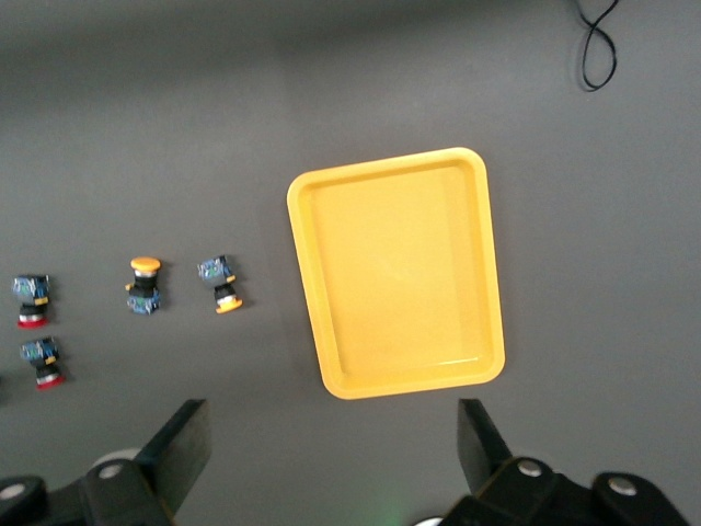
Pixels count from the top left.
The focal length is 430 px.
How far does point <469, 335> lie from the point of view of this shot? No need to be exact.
0.62 meters
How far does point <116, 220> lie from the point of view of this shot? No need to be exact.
0.63 meters
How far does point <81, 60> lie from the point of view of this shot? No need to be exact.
0.58 meters
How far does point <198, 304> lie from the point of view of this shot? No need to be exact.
0.65 meters
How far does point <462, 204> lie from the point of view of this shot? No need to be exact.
0.58 meters
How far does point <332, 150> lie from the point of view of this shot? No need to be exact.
0.58 meters
